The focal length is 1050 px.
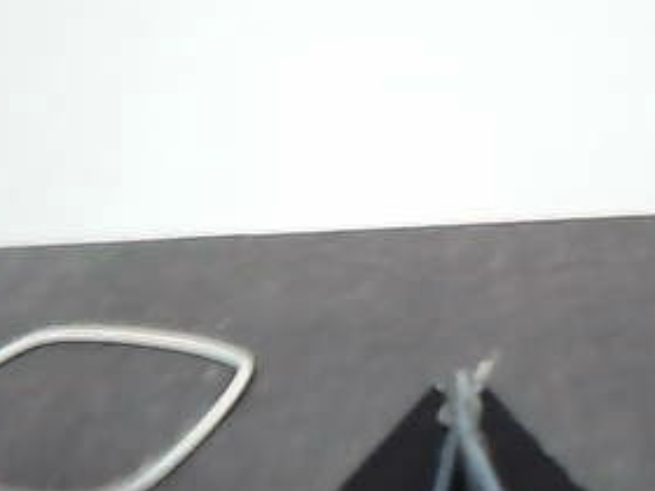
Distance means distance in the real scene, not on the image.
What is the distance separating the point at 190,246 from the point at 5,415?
208 millimetres

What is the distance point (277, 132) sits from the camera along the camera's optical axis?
75.2cm

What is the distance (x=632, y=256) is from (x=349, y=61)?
23.6 centimetres

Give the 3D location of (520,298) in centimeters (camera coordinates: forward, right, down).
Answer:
(66.2, 12.2, 3.4)

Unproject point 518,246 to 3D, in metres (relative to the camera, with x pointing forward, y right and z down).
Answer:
(0.728, 0.133, 0.001)

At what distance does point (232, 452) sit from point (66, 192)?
30.8 cm

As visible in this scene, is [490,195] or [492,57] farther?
[490,195]

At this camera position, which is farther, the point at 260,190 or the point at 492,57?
the point at 260,190

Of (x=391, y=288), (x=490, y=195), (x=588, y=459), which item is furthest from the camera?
(x=490, y=195)

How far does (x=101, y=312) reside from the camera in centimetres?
69.7

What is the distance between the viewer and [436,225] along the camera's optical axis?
0.772 metres

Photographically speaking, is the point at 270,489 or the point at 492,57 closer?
the point at 270,489

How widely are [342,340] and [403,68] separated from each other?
202 mm

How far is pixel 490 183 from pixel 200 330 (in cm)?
23.6

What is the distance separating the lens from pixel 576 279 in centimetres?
67.7

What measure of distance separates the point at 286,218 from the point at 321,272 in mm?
75

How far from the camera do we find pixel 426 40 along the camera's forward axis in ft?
2.340

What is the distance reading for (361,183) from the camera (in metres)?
0.765

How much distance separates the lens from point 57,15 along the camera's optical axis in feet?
2.391

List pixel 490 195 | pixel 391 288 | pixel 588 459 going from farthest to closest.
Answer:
pixel 490 195
pixel 391 288
pixel 588 459

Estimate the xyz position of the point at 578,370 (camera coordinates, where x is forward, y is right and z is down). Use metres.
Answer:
(0.582, 0.140, 0.071)

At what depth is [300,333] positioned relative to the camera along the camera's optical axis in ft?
2.129

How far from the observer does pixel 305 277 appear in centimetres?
71.7
